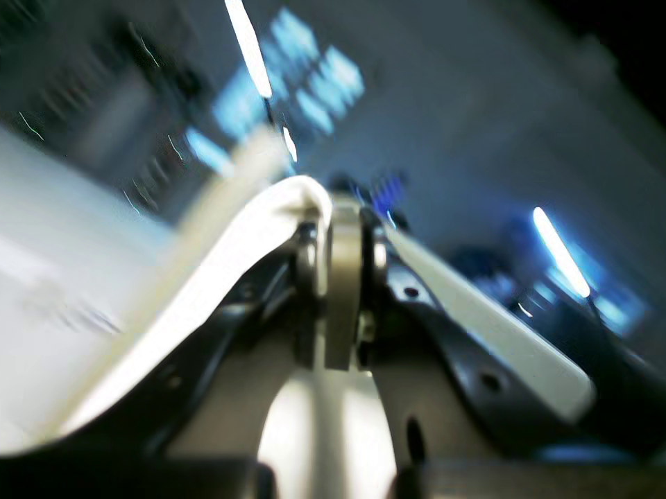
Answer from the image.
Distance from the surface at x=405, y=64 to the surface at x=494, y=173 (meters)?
0.82 meters.
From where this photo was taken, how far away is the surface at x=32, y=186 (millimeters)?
933 millimeters.
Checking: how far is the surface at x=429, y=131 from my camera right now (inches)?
85 inches.
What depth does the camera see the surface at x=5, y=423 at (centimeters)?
42 centimeters.
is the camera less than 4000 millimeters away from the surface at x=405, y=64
Yep.
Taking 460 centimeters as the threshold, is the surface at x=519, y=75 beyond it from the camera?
Nope.
